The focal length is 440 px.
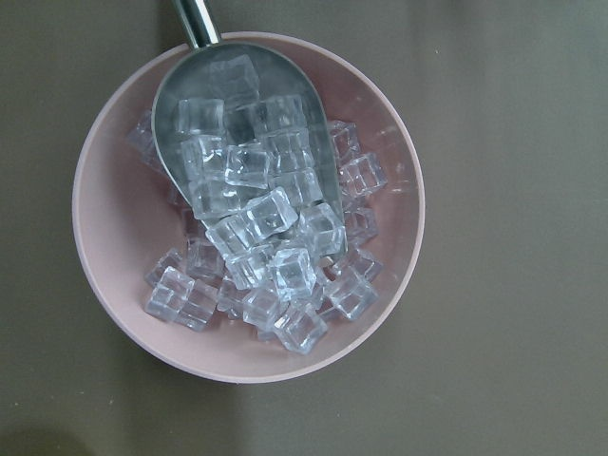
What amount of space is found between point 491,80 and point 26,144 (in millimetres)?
371

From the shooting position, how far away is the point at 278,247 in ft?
0.861

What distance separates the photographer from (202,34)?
0.229 meters

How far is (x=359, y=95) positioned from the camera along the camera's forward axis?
26.6 centimetres

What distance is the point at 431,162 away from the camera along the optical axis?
35.1cm

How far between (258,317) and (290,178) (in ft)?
0.290

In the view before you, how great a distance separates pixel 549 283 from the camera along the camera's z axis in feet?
1.162

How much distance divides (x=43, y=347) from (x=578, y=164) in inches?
17.66

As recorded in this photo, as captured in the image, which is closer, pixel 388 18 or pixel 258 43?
pixel 258 43

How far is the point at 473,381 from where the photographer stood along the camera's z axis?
35.2 cm

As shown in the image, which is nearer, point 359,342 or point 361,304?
point 359,342

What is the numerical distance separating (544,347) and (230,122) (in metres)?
0.301

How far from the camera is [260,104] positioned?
259 mm

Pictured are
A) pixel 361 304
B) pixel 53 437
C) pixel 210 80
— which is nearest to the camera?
pixel 210 80

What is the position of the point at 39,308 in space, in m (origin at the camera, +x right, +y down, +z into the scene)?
(-0.207, 0.064, 0.341)

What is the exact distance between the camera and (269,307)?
26.5cm

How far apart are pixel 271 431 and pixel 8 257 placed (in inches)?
9.70

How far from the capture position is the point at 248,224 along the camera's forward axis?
0.258 m

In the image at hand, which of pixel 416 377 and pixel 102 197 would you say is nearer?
pixel 102 197

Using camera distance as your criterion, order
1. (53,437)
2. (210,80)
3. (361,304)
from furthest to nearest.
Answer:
(53,437) > (361,304) > (210,80)

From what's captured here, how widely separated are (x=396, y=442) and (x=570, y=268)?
0.198 metres

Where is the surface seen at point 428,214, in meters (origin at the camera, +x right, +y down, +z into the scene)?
(0.099, -0.010, 0.351)

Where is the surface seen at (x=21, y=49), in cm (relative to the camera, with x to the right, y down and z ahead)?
(-22.1, -13.8, 34.1)
